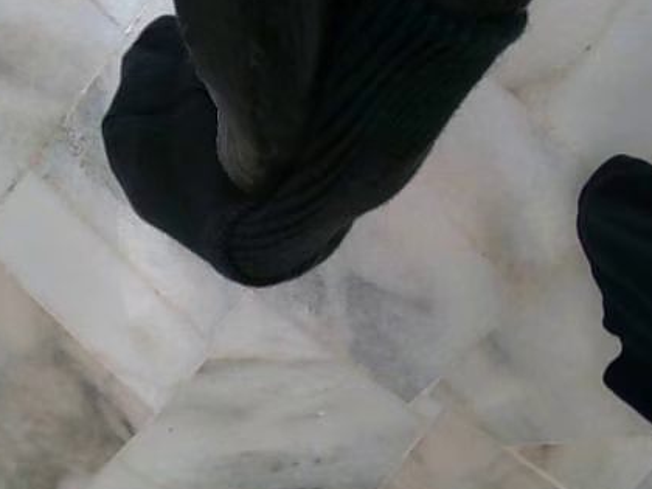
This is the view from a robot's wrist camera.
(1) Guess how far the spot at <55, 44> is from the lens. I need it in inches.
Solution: 24.7 inches
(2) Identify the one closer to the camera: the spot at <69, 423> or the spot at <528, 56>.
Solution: the spot at <528, 56>
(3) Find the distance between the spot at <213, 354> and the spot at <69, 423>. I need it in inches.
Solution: 8.5 inches
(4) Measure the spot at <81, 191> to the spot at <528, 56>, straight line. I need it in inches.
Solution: 20.0 inches
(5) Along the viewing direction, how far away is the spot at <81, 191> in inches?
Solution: 26.8 inches
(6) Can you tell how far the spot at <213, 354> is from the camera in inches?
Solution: 30.0 inches
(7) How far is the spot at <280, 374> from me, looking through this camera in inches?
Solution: 30.7 inches
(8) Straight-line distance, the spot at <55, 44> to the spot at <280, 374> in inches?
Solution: 18.2 inches
